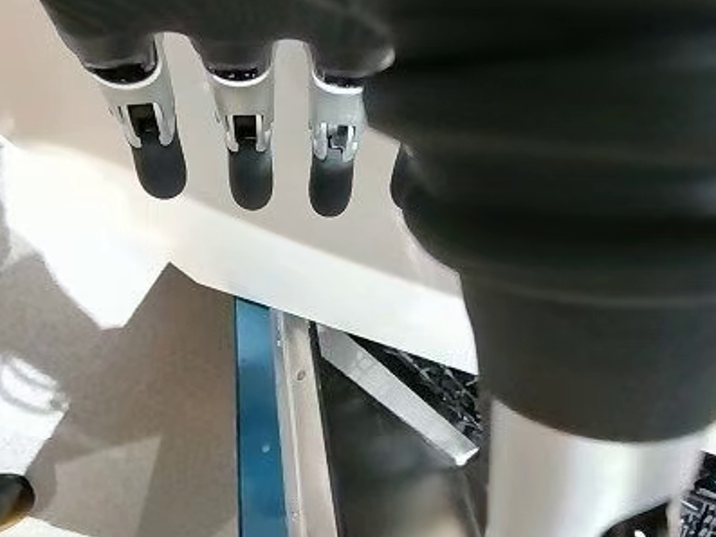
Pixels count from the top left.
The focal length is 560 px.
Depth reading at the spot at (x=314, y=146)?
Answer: 16.6 cm.
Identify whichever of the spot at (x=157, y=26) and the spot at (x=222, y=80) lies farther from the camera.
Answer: The spot at (x=222, y=80).
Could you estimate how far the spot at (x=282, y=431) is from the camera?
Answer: 41.1 cm.
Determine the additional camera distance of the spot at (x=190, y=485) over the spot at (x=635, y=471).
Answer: 64.9 cm.
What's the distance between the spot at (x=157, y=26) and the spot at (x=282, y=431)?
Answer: 36.3 cm.
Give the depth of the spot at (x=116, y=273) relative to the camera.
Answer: 63.0 cm.
